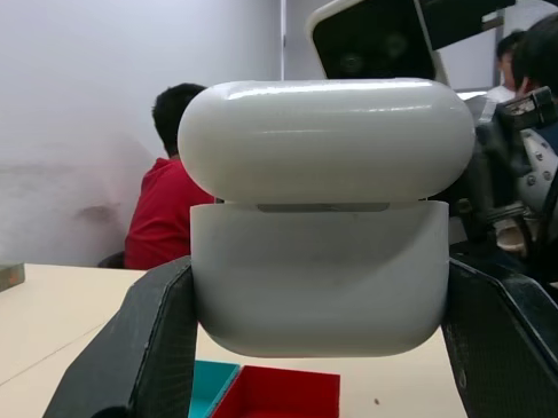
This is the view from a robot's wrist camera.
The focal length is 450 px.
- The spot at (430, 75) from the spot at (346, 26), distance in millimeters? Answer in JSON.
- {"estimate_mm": 40}
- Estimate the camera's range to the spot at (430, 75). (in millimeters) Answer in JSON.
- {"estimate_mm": 191}
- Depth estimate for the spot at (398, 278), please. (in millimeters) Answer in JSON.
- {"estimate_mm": 86}
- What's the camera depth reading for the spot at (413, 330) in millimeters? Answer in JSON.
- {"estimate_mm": 86}
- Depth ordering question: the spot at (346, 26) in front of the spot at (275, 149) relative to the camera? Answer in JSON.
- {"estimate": false}
